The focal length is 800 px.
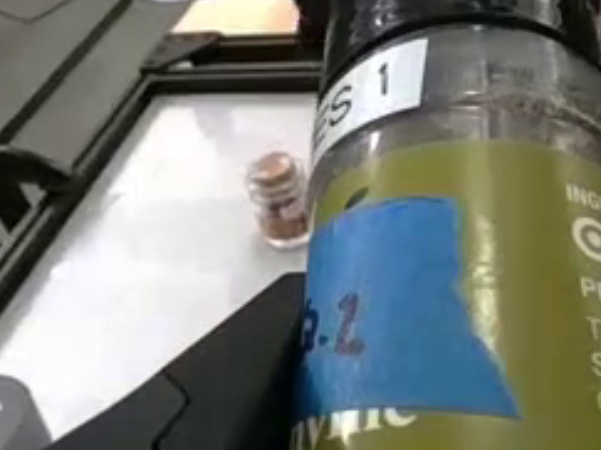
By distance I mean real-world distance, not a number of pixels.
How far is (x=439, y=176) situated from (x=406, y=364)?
0.072 ft

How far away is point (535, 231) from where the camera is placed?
0.270ft

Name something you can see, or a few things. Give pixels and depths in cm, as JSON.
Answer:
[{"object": "jar", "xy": [461, 292], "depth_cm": 7.9}]

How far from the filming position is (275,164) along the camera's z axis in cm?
53.1

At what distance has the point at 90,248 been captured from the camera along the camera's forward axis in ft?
1.98

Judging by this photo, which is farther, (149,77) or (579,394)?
(149,77)

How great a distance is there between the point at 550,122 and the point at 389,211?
22 mm

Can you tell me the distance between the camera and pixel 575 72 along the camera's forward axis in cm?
9.7

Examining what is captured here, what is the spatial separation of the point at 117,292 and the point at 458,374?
0.51m

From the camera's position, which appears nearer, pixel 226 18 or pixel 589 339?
pixel 589 339

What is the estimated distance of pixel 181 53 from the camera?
0.75 m

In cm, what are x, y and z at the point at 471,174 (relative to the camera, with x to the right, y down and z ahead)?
(1.9, -0.6, 8.6)

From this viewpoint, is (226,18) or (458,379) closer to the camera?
(458,379)

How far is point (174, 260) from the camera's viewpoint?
1.872ft

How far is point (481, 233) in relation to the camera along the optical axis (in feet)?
0.27

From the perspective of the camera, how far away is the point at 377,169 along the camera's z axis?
0.09 metres

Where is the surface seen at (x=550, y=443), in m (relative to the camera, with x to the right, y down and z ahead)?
(0.022, 0.019, 0.070)
